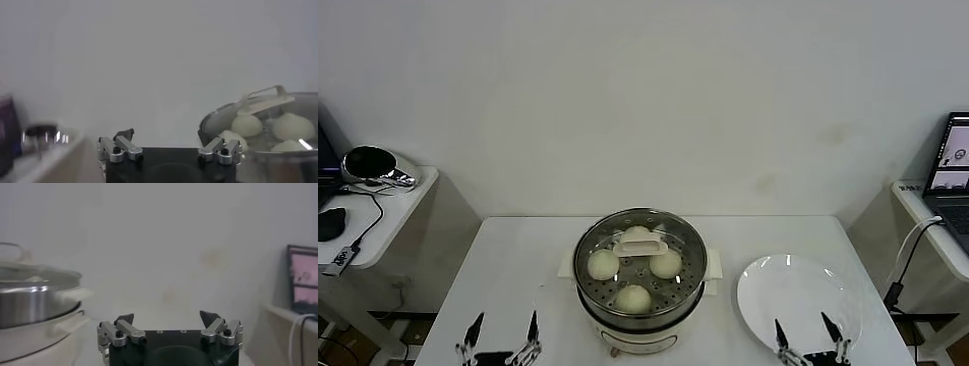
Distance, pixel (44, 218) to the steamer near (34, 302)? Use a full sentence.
The segment joining pixel (44, 218) and the steamer near (34, 302) has a length of 23.5 in.
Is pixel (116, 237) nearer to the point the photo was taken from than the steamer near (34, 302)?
No.
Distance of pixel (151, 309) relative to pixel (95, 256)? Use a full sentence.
Pixel (151, 309) lies at a distance from pixel (95, 256) of about 12.9 in.
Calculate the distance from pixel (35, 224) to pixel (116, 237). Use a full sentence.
Measured point to point, pixel (35, 224) and pixel (116, 237) are 14.2 in apart.
